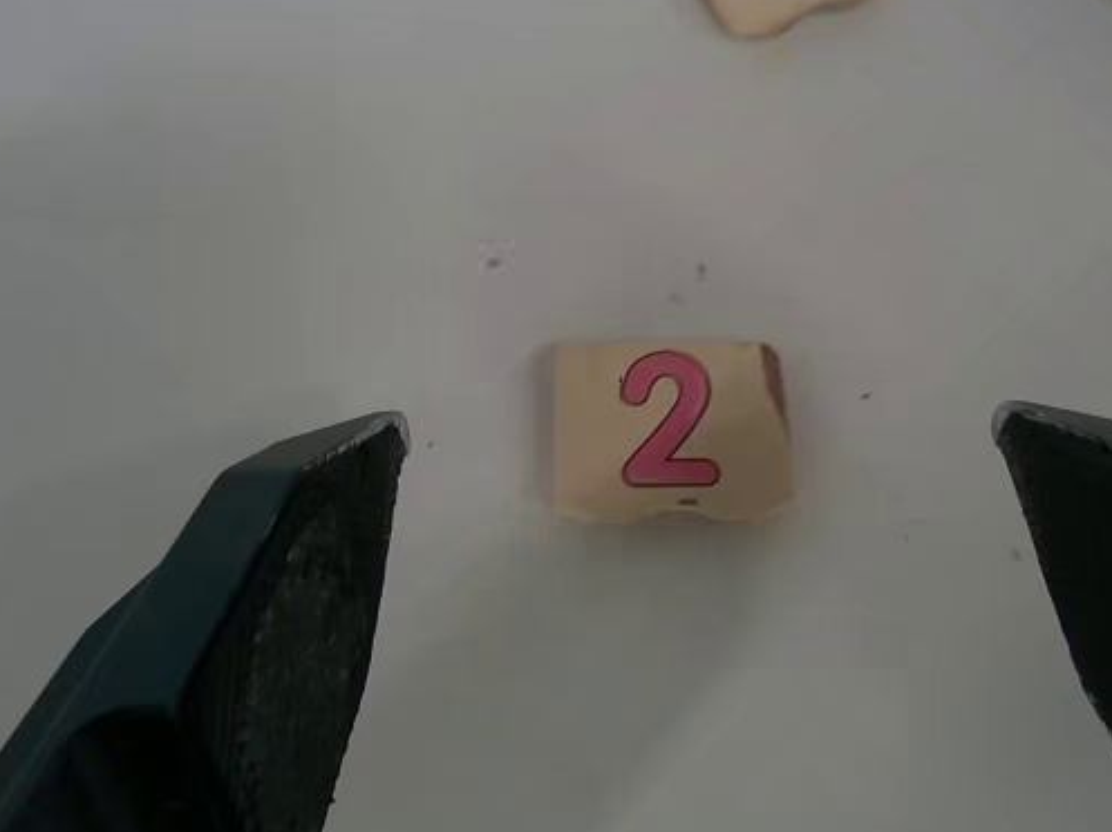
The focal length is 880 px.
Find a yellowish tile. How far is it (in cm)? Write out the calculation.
Location: (663, 426)
Edges: (556, 432), (786, 432)
Size in the image = 786 - 556 = 230 px
Real size: about 3.2 cm
Distance = focal length * real size / size in the image = 880 * 3.2 / 230 = 12.2 cm
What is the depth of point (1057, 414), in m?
0.093
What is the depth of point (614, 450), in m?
0.121
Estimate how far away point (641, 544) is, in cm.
11.9
